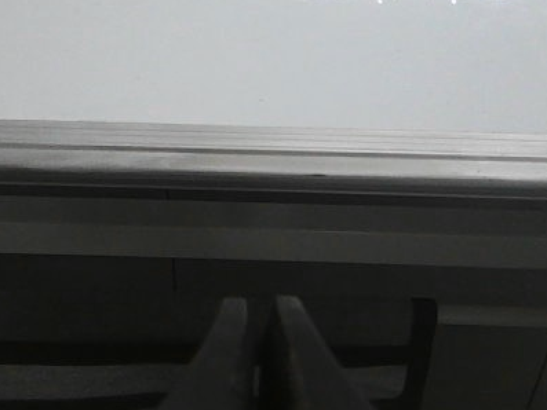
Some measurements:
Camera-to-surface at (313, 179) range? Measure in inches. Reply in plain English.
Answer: About 9.3 inches from the camera.
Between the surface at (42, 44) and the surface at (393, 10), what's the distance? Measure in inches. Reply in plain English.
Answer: Roughly 5.2 inches.
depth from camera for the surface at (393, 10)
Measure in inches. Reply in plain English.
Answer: 9.8 inches from the camera.
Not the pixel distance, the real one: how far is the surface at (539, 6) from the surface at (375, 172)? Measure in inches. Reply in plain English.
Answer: Around 3.5 inches, point to point.
